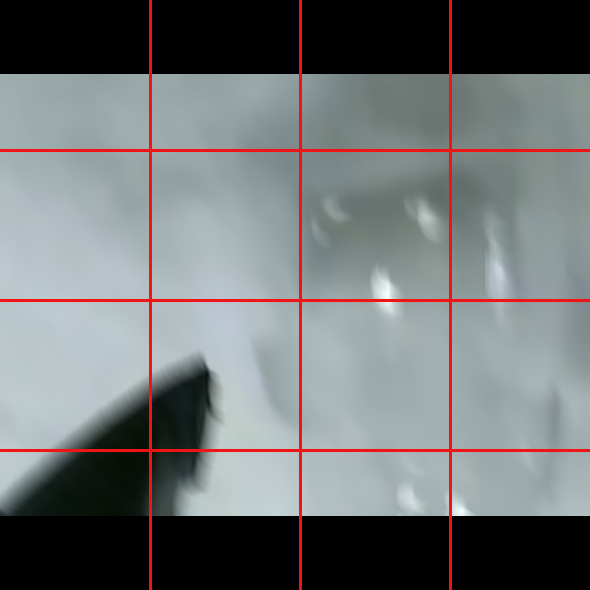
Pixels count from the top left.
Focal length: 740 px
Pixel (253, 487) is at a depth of 168 millimetres.
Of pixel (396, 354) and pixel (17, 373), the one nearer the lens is pixel (396, 354).
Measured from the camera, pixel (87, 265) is 158 millimetres away.
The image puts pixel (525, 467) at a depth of 150 millimetres.
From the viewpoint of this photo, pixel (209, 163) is 144 millimetres away.
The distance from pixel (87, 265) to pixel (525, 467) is 100 millimetres.
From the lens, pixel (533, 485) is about 151 millimetres away.
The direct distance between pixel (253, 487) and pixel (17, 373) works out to 62 millimetres.
